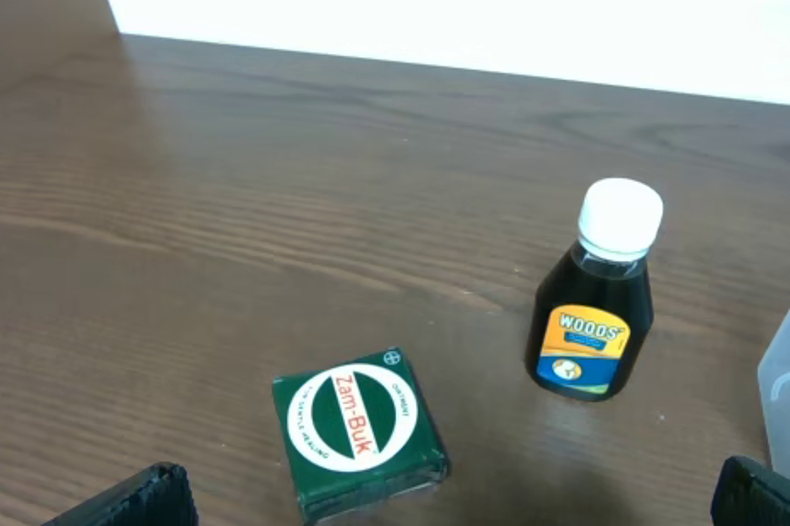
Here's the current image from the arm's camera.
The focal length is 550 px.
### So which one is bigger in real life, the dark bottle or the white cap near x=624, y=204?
The dark bottle.

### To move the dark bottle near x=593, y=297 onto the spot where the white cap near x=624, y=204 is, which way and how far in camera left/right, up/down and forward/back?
Right 0.6 centimeters, up 3.6 centimeters, back 2.2 centimeters.

